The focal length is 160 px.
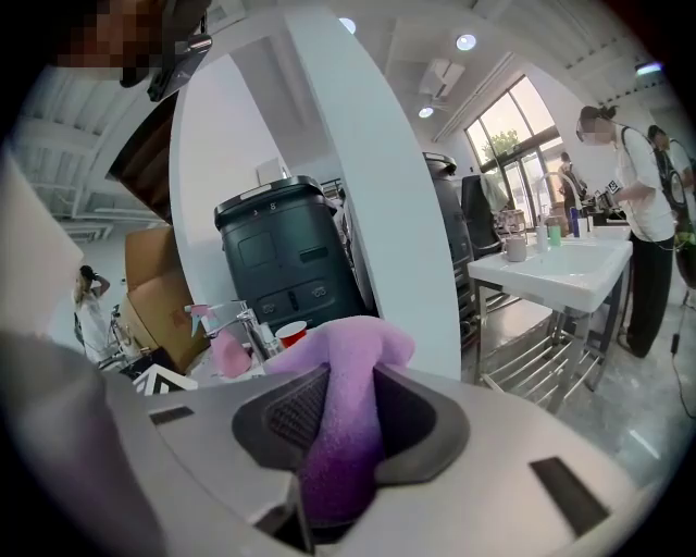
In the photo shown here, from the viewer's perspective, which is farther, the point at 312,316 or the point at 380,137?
the point at 312,316

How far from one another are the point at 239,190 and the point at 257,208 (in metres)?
0.808

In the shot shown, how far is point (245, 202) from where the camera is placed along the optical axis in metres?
0.535

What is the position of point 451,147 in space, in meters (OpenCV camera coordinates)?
(3.142, -4.225, 3.766)

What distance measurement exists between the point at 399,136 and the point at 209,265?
0.952m

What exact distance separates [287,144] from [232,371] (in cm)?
558.4

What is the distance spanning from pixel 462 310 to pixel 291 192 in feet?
3.185

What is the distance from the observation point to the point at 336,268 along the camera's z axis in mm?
694

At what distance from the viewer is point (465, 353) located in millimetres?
699

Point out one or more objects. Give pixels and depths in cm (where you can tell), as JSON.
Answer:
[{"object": "dark bin", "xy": [286, 256], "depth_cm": 63.2}, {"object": "cloth", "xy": [346, 381], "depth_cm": 10.0}, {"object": "person", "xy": [644, 175]}]

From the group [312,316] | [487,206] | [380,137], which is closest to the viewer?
[380,137]

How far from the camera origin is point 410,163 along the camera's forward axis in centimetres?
32.9

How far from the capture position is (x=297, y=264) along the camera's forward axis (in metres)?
0.644

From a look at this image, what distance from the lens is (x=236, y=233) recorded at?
59.4 cm

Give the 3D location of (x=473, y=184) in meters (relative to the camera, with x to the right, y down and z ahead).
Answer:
(0.804, -0.647, 0.833)

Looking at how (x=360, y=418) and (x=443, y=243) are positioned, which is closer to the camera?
(x=360, y=418)

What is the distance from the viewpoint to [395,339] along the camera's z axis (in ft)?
0.373

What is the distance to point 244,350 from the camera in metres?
0.371
